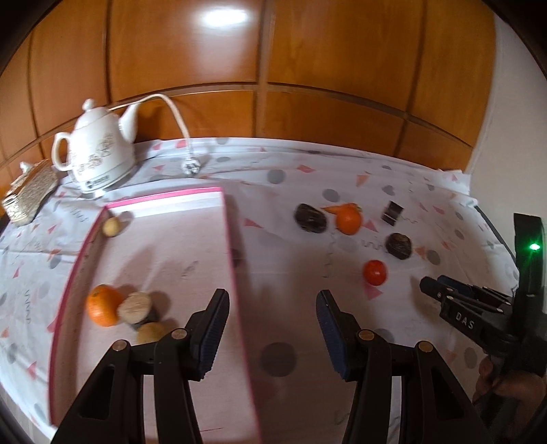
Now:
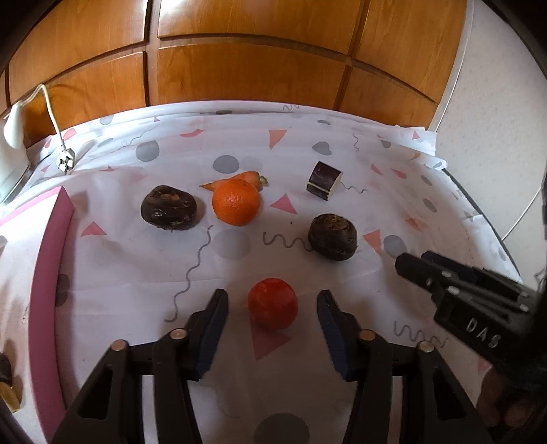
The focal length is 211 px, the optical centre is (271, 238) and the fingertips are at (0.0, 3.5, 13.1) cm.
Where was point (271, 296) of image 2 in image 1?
[376, 268]
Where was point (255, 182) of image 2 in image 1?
[355, 210]
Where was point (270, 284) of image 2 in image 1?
[376, 262]
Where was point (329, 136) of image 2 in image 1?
[393, 181]
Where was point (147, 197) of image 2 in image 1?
[298, 208]
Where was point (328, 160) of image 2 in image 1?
[393, 199]
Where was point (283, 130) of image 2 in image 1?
[365, 176]
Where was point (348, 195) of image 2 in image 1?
[405, 224]
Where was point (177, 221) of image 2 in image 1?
[321, 226]
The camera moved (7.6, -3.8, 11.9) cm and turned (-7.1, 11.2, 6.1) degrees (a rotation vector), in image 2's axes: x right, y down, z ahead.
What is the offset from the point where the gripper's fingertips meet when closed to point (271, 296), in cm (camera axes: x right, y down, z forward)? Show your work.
Match in image 1: (376, 268)
Lens distortion: small
With the camera's turn undone = (376, 268) rotated by (7.1, -11.2, -6.1) degrees = (329, 232)
Parallax in y = 232 - 296 = -64 px
Pixels from centre = 232 - 238 = -6 px
Depth = (focal length * move down - pixels from centre * move ahead) / parallax = (211 * (-3.8) - (-6) * 11.9) / (-64) = (-801.8 - (-71.4)) / (-64) = -730.4 / (-64) = 11.4 cm
Right of the camera: about 0.0 cm
Down from the camera: about 3.3 cm
From the fingertips = (right, down, depth) - fingertips = (0.0, 3.3, 11.4) - (0.0, 3.5, 13.1) = (0.0, -0.2, -1.7) cm
Would the fingertips close on that exact spot? yes
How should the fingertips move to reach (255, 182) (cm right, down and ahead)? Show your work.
Match in image 1: (355, 210)
Lens distortion: too large to triangulate
Estimated depth: about 19.1 cm
Right of the camera = (x - centre x) * depth / focal length = (255 - 271) * 19.1 / 211 = -1.4 cm
Down from the camera = (y - centre y) * depth / focal length = (182 - 238) * 19.1 / 211 = -5.1 cm
From the fingertips = (right, down, depth) - fingertips = (-1.4, -5.1, 19.1) - (0.0, 3.5, 13.1) = (-1.4, -8.6, 6.0) cm
Would the fingertips close on that exact spot? no
